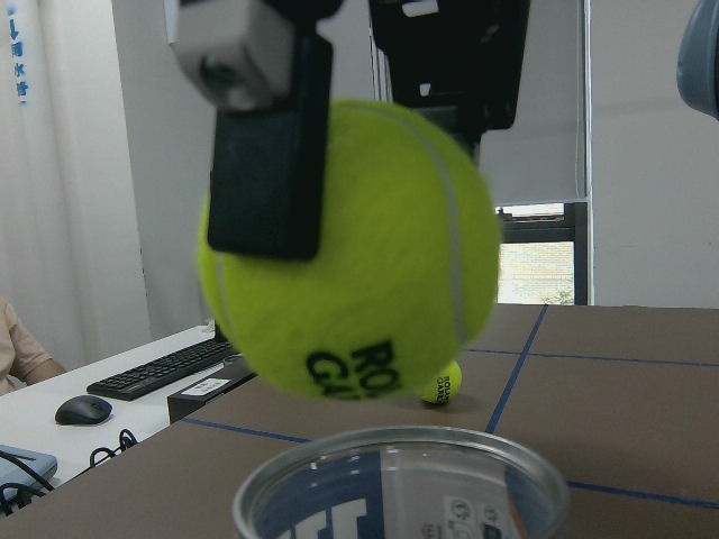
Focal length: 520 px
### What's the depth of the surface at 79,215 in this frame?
approx. 2259 millimetres

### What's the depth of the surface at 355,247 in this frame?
approx. 97 millimetres

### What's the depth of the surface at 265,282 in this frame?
approx. 102 millimetres

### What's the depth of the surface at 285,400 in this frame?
approx. 758 millimetres

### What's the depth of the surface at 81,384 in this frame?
approx. 1194 millimetres

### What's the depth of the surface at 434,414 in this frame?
approx. 677 millimetres

